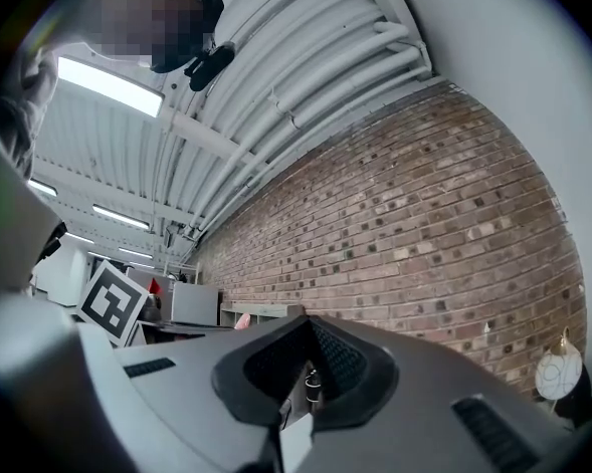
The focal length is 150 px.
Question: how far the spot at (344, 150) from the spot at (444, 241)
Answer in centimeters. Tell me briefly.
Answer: The distance of the spot at (344, 150) from the spot at (444, 241) is about 83.2 cm.

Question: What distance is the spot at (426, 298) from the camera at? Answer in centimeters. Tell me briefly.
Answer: Relative to the camera, the spot at (426, 298) sits at a depth of 43.0 cm.

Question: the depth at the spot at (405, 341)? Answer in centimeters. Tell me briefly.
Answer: The z-distance from the camera to the spot at (405, 341) is 5.5 cm.

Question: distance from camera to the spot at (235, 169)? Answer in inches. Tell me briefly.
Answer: The spot at (235, 169) lies at roughly 55.0 in from the camera.

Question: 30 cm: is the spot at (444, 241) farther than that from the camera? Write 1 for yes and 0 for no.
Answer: 1

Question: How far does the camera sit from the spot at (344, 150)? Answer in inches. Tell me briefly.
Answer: Measured from the camera, the spot at (344, 150) is 36.8 in away.

